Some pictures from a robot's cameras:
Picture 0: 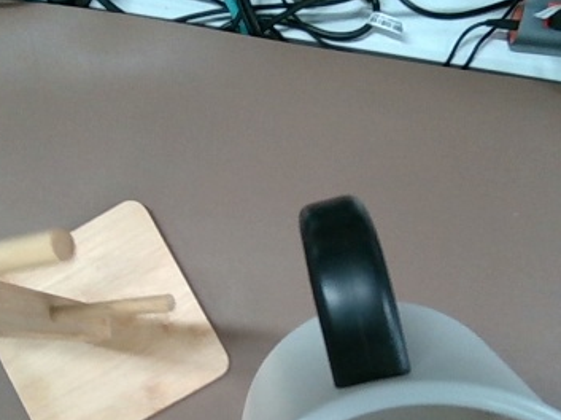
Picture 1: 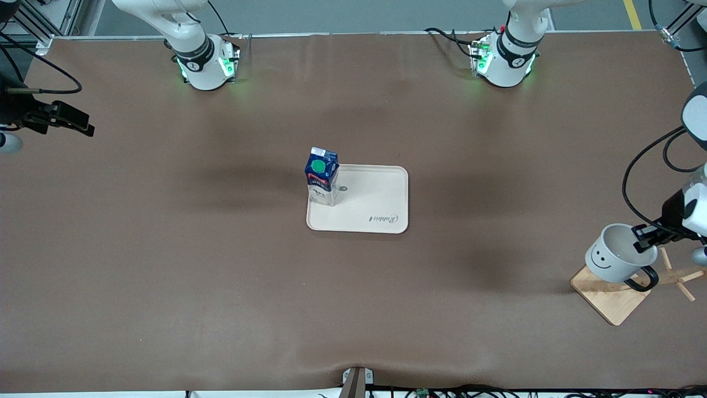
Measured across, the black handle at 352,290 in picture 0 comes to 15 millimetres.
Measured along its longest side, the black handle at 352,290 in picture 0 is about 36 millimetres.
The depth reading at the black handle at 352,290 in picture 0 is 117 millimetres.
